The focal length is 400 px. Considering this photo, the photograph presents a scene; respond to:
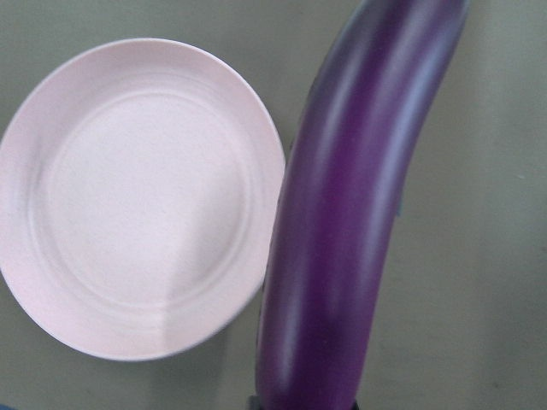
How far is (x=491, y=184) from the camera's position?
0.897ft

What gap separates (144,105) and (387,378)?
0.886ft

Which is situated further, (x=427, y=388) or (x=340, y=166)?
(x=427, y=388)

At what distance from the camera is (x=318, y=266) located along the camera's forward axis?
0.101 m

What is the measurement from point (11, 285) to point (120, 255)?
0.256 feet

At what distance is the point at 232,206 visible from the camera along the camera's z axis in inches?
11.58

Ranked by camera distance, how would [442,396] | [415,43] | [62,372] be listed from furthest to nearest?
1. [62,372]
2. [442,396]
3. [415,43]

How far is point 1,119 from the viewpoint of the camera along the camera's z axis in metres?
0.342

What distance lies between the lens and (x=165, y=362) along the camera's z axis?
0.289 m

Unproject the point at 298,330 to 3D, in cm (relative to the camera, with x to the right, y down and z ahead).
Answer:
(0.6, 3.2, 10.4)

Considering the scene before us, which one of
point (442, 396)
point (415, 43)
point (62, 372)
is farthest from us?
point (62, 372)

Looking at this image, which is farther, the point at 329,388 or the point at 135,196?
the point at 135,196

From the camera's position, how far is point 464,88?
28.7cm

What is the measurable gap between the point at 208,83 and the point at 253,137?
5.7cm

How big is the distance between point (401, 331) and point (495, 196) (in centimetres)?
11.2

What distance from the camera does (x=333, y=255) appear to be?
0.329ft

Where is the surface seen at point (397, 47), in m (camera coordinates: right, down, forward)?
(0.030, -0.039, 0.097)

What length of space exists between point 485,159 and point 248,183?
16.7 cm

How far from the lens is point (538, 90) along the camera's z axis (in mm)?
278

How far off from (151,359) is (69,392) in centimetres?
7.0

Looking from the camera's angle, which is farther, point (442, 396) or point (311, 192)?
point (442, 396)

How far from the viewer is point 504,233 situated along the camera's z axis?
0.877 ft

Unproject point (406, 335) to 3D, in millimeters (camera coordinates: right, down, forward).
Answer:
(89, 86, 266)
